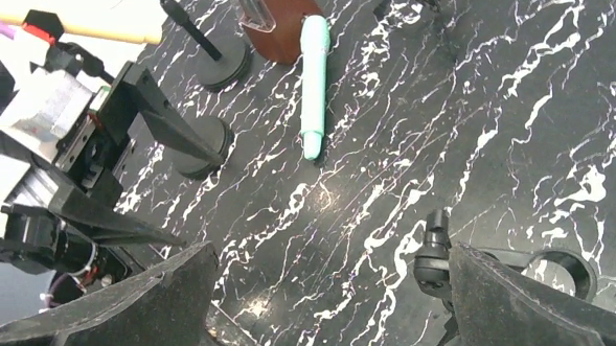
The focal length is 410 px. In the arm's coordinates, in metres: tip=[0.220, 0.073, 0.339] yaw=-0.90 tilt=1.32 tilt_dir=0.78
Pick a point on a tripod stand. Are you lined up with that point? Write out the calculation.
Tripod stand: pixel (431, 268)
Spot straight below the gripper: (449, 338)
Error right in the image ≈ 0.027 m, after correcting for the viewing angle (in raw pixels, the point is left of the landing spot)
Error up in the image ≈ 0.005 m
Image right, in the arm's axes = (cos(yaw), sin(yaw)) = (cos(-0.90), sin(-0.90)) = (0.622, -0.783)
Image up, in the arm's axes = (-sin(yaw), cos(yaw)) = (0.783, 0.622)
Move = error right × image right + error up × image up = 0.027 × (0.622, -0.783) + 0.005 × (0.783, 0.622) = (0.021, -0.018) m
New position = tip + move = (0.220, 0.073) + (0.021, -0.018) = (0.241, 0.055) m
Length of the move = √(0.021² + (-0.018)²) = 0.028 m
Lined up (within 0.02 m)? 0.028 ≥ 0.02, so no
